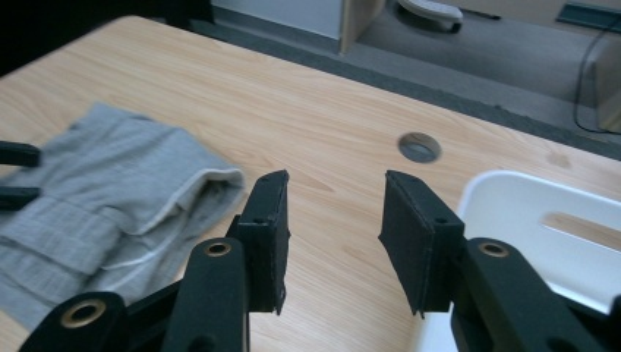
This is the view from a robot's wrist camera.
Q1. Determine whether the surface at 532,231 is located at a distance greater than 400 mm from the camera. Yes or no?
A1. No

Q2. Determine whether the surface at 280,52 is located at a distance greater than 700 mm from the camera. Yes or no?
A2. Yes

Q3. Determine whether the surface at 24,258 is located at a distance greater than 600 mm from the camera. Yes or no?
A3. No

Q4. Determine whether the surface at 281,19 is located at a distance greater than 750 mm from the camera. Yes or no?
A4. Yes

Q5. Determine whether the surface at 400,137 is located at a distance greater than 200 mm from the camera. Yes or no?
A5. Yes

